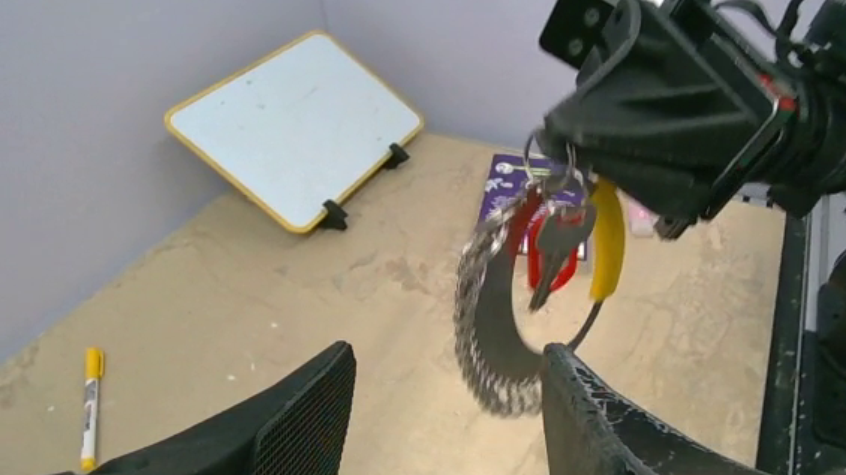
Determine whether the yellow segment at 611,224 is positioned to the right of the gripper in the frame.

Yes

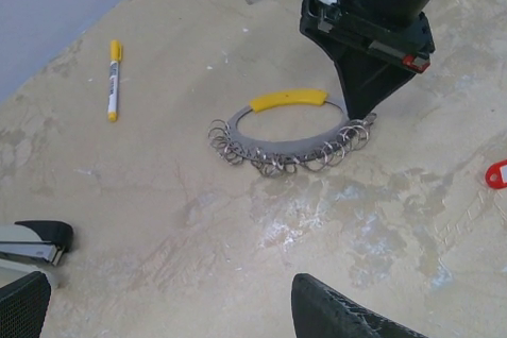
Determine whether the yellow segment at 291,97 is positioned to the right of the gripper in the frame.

Yes

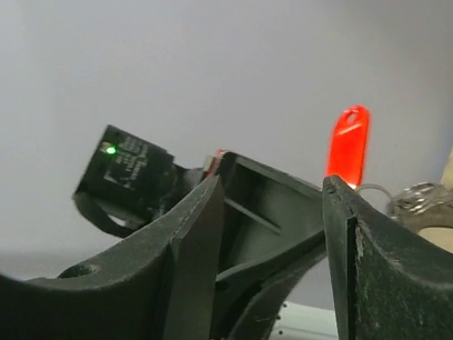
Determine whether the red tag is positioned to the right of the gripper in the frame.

Yes

